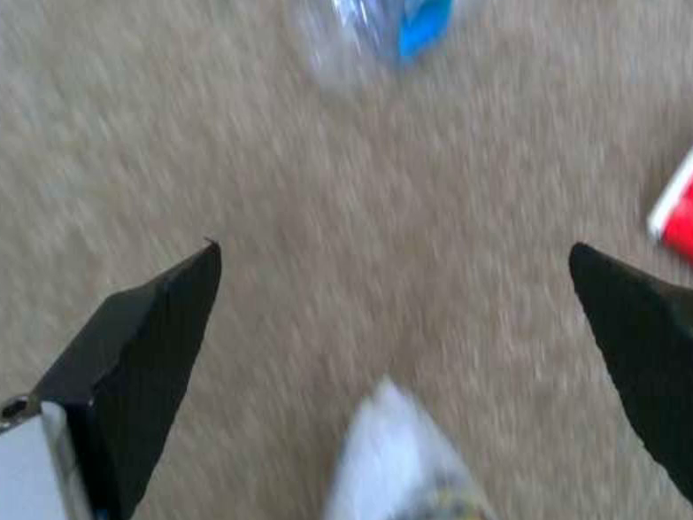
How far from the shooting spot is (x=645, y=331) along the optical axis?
93mm

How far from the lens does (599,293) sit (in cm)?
10.9

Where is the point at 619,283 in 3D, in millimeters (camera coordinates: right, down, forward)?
(66, 4, 101)

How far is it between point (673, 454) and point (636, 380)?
0.014m

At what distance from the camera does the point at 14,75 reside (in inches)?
12.67

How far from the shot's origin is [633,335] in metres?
0.097

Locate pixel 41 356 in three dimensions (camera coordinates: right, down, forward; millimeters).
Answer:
(-188, 45, 270)

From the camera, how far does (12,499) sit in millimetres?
63

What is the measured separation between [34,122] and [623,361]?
14.64 inches

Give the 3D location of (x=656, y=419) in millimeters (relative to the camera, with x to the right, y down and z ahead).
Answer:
(68, 26, 90)

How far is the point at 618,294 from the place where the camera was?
102mm

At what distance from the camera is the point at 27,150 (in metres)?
0.308

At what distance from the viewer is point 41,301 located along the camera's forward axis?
28.0 cm

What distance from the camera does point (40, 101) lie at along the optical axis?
0.318m

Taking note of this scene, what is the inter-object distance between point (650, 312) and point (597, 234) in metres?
0.195
